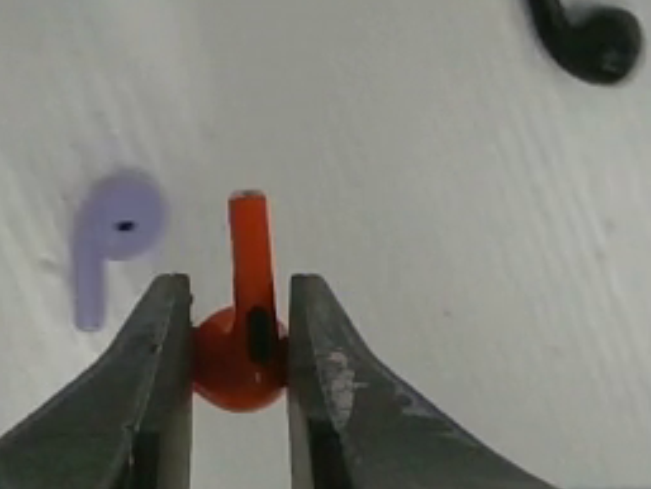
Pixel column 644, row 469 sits 22.5 centimetres from the camera.
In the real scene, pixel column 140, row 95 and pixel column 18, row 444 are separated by 11.8 centimetres, point to point.
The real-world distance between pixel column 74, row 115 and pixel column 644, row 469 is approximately 14.4 centimetres.
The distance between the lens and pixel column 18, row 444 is 8.5 centimetres.
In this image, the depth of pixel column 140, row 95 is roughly 19.3 centimetres.
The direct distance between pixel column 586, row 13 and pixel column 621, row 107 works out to 2.1 centimetres.
